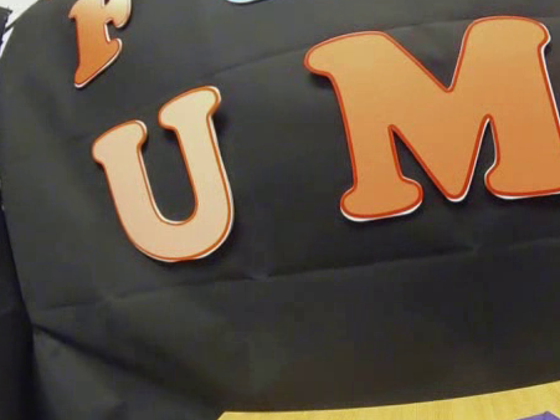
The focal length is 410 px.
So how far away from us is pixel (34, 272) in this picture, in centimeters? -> 86.2
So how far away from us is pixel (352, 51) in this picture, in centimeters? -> 56.9
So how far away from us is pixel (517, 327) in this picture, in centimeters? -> 56.4
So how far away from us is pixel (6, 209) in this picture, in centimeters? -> 86.3
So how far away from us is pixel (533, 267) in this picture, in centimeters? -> 53.9
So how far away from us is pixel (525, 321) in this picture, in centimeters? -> 55.7
